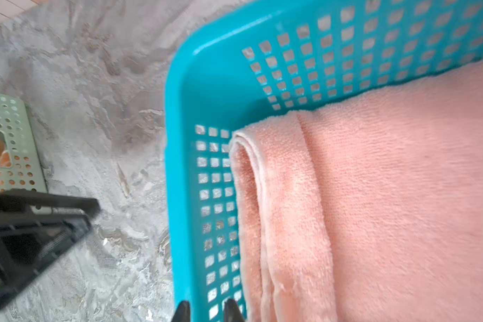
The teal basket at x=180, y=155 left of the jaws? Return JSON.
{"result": true}
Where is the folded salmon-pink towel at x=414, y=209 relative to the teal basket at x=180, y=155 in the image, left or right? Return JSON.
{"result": "right"}
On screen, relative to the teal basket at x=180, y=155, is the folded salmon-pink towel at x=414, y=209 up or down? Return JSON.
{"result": "down"}
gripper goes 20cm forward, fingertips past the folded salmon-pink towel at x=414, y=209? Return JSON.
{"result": true}
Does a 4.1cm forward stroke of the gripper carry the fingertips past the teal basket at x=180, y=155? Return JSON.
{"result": false}
